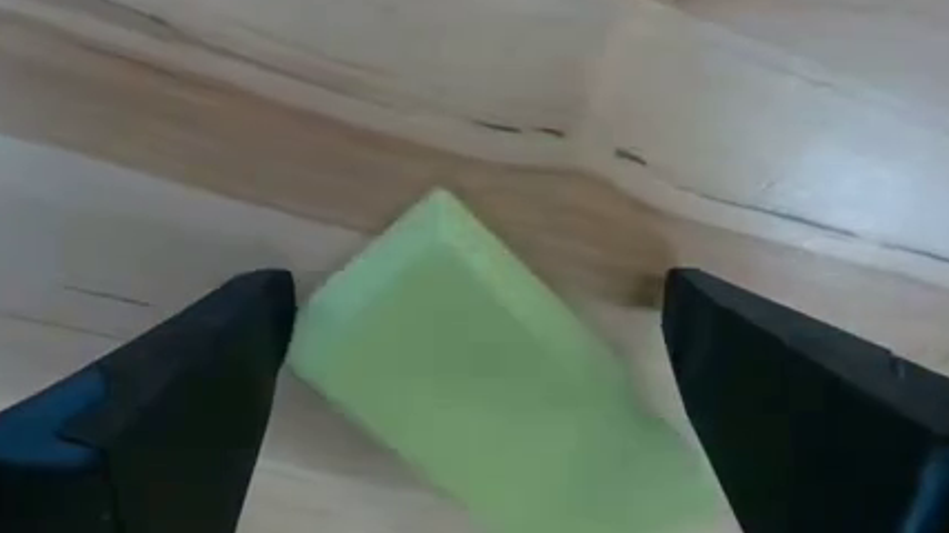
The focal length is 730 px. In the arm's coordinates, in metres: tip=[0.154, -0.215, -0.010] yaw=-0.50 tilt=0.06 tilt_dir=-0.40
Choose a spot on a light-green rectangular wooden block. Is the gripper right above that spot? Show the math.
Light-green rectangular wooden block: pixel (507, 378)
Where the gripper would land: (481, 299)
Offset right in the picture ~ 0.004 m
Offset up in the picture ~ -0.011 m
Picture right, in the arm's axes = (cos(yaw), sin(yaw)) = (cos(-0.50), sin(-0.50)) = (0.878, -0.479)
Picture up, in the arm's axes = (-sin(yaw), cos(yaw)) = (0.479, 0.878)
Move = offset right * picture right + offset up * picture up = 0.004 * (0.878, -0.479) + (-0.011) * (0.479, 0.878) = (-0.002, -0.012) m
New position = tip + move = (0.154, -0.215) + (-0.002, -0.012) = (0.152, -0.227) m
Length of the move = sqrt((-0.002)**2 + (-0.012)**2) = 0.012 m
Lined up (within 0.02 m)? 0.012 < 0.02, so yes
